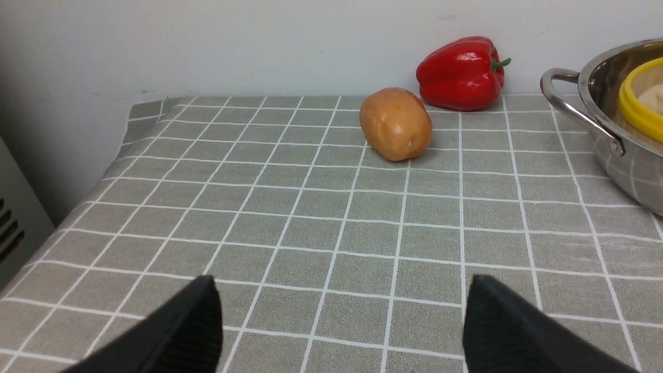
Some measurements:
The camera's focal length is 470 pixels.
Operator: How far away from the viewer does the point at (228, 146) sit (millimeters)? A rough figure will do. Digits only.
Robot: 487
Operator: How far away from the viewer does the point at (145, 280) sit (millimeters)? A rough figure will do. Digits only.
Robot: 341
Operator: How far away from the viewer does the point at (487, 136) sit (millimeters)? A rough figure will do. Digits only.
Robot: 465
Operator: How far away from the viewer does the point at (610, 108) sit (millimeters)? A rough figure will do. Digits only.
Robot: 416
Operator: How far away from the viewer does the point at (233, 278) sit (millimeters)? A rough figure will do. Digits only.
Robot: 336
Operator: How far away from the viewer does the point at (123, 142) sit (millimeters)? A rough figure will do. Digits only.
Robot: 544
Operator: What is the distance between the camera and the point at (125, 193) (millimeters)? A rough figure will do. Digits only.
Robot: 432
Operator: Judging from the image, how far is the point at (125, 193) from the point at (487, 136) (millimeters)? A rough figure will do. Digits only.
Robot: 350
